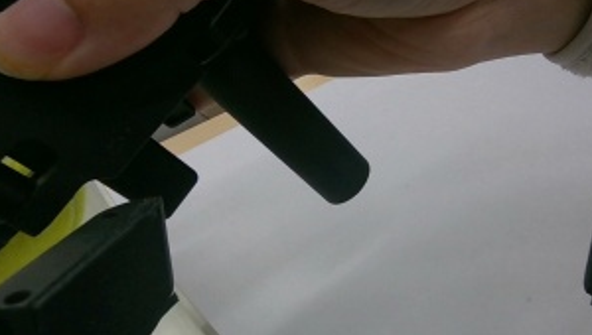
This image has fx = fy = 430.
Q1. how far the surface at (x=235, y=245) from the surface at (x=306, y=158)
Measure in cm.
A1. It's about 18.2 cm.

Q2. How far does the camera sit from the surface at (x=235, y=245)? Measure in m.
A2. It's about 0.324 m away.

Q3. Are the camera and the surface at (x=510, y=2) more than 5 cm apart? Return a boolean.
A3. True

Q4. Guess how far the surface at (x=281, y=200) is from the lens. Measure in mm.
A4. Depth: 360 mm.

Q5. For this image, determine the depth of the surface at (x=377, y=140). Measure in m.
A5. Depth: 0.409 m.

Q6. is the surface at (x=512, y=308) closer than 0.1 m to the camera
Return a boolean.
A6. False

